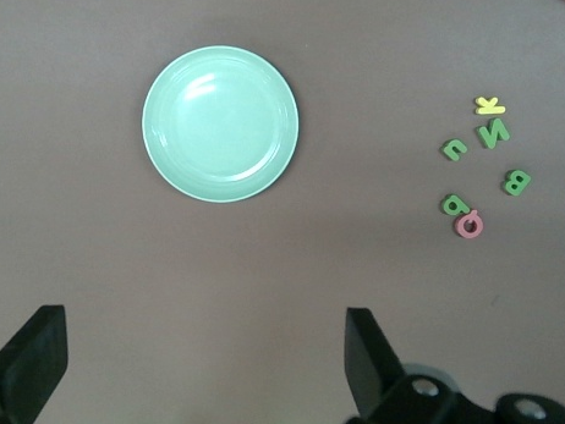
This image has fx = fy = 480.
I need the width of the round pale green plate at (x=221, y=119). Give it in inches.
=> about 8 inches
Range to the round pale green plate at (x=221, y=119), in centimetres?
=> about 62 centimetres
